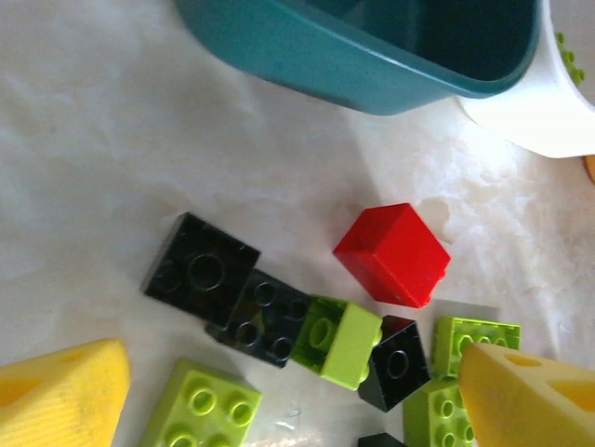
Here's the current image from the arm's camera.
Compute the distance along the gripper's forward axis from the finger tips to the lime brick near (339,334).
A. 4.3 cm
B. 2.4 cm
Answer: A
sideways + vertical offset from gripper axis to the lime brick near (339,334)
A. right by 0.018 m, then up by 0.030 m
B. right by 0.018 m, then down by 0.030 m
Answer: B
